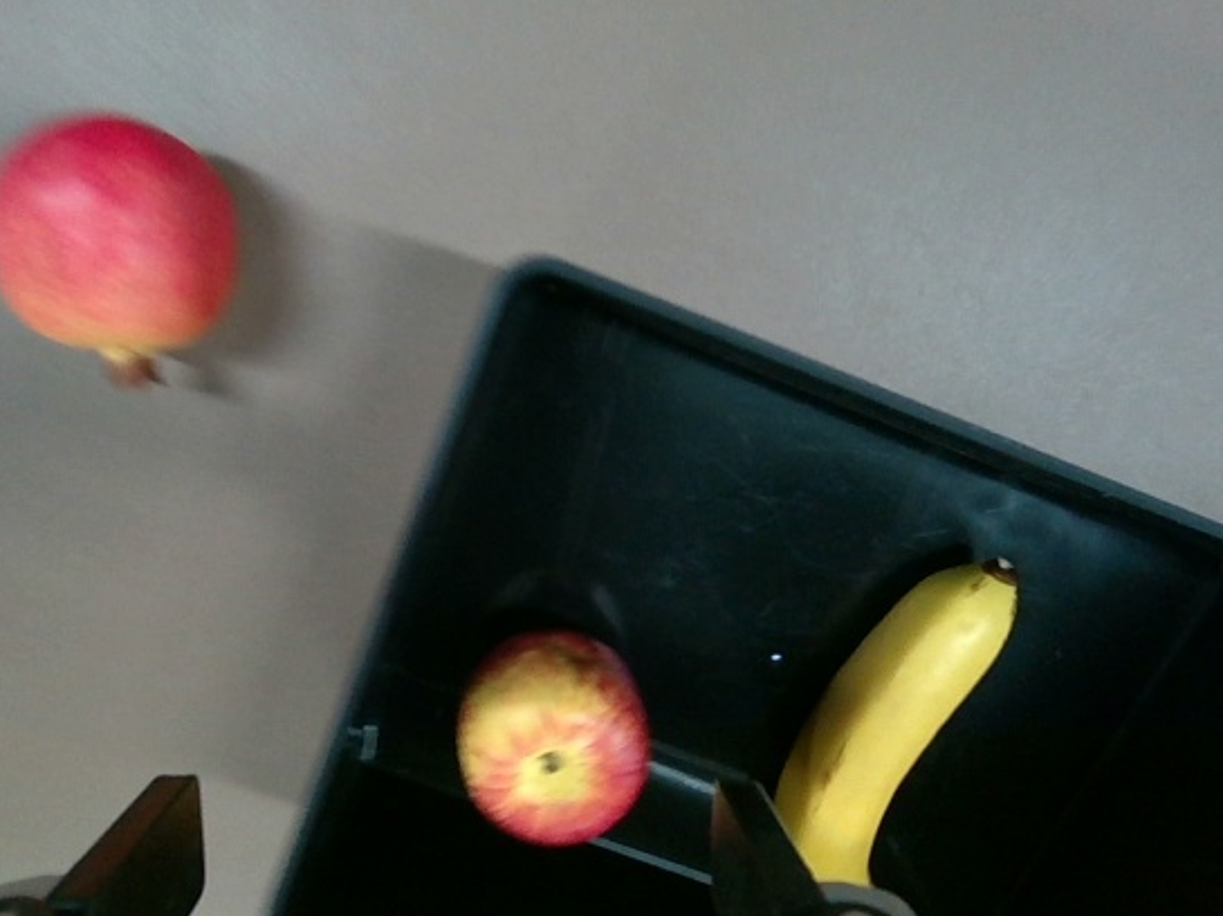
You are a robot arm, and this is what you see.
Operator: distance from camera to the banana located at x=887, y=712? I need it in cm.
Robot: 32.2 cm or so.
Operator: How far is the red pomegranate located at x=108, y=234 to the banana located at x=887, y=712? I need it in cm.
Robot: approx 31.1 cm
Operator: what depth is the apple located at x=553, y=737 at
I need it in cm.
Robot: Estimated at 30.2 cm.
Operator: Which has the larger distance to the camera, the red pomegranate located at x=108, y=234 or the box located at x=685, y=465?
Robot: My answer is the box.
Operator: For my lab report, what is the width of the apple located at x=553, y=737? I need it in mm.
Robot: About 69 mm across.
